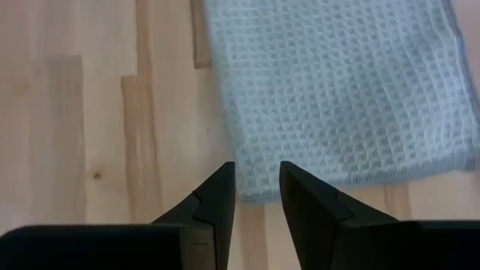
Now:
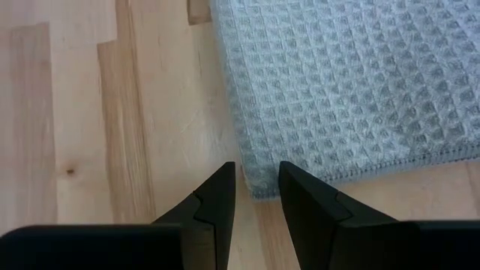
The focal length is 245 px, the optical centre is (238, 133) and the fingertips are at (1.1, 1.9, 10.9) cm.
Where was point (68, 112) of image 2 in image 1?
[96, 129]
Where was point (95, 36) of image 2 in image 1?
[120, 69]
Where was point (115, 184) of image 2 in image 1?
[132, 187]
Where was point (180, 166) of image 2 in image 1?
[183, 175]
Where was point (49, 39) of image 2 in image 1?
[82, 69]
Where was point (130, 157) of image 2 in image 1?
[145, 166]
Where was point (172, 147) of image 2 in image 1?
[177, 161]
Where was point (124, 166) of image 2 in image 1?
[139, 172]
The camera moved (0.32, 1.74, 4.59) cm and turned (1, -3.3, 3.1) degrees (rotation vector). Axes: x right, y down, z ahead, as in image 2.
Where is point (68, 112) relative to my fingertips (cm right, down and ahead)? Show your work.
In image 1: (96, 129)
Lens distortion: small
With the camera's turn undone = (96, 129) rotated by (-1, 3.3, -3.1) degrees = (114, 140)
Parallax in x = 114 - 68 = 46 px
Pixels from centre = 114 - 238 = -124 px
Depth = (focal length · move right - pixels from centre · move ahead) / parallax = (245 · 0.32 - (-124) · 4.59) / 46 = (78.4 - (-569.16)) / 46 = 647.56 / 46 = 14.1 cm
Right of the camera = (x - centre x) · depth / focal length = (68 - 238) · 14.1 / 245 = -9.8 cm
Down from the camera = (y - centre y) · depth / focal length = (112 - 133) · 14.1 / 245 = -1.2 cm
Offset = (right, down, depth) - fingertips = (-9.8, -1.2, 14.1) - (1.1, 1.9, 10.9) = (-10.9, -3.1, 3.2) cm
Would the fingertips close on that exact spot? no
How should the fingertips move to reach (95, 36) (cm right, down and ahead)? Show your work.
In image 1: (120, 69)
Lens distortion: small
With the camera's turn undone = (120, 69) rotated by (-1, 3.3, -3.1) degrees = (134, 81)
Parallax in y = 81 - 36 = 45 px
Pixels from centre = 81 - 133 = -52 px
Depth = (focal length · move down - pixels from centre · move ahead) / parallax = (245 · 1.74 - (-52) · 4.59) / 45 = (426.3 - (-238.68)) / 45 = 664.98 / 45 = 14.8 cm
Right of the camera = (x - centre x) · depth / focal length = (95 - 238) · 14.8 / 245 = -8.6 cm
Down from the camera = (y - centre y) · depth / focal length = (36 - 133) · 14.8 / 245 = -5.9 cm
Offset = (right, down, depth) - fingertips = (-8.6, -5.9, 14.8) - (1.1, 1.9, 10.9) = (-9.7, -7.8, 3.9) cm
Would the fingertips close on that exact spot? no
